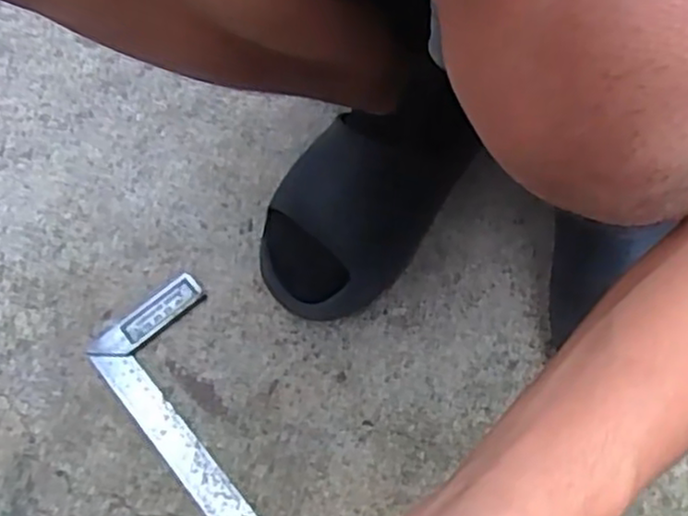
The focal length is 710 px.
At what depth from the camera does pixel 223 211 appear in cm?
64.3

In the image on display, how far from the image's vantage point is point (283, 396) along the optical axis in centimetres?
56.1

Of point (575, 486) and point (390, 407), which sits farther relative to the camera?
point (390, 407)

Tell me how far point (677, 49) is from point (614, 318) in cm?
12.3

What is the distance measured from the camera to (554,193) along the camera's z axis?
20.5 cm

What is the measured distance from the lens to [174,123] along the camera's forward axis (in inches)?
27.27

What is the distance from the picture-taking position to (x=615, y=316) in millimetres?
257

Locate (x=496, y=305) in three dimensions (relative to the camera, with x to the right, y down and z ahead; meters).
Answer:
(0.124, 0.038, 0.575)

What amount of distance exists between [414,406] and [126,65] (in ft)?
1.50

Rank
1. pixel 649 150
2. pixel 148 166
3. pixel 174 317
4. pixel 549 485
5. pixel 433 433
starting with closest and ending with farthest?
pixel 649 150 < pixel 549 485 < pixel 433 433 < pixel 174 317 < pixel 148 166

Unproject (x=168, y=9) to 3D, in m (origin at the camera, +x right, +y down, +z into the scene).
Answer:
(-0.072, -0.102, 0.297)

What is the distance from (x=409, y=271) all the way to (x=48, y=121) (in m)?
0.39

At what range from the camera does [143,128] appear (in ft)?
2.28

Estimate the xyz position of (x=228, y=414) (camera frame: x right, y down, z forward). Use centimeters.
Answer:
(-8.8, 12.1, 55.8)

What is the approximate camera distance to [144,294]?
613mm

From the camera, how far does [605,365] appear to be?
0.24m

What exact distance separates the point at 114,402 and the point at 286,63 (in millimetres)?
319

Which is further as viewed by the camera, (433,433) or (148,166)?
(148,166)

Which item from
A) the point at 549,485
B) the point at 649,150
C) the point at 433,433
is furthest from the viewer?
the point at 433,433

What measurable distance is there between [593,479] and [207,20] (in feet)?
0.80

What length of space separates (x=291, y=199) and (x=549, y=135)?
16.66 inches

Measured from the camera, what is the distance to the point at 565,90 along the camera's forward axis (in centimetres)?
17.5

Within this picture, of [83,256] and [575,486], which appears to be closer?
[575,486]
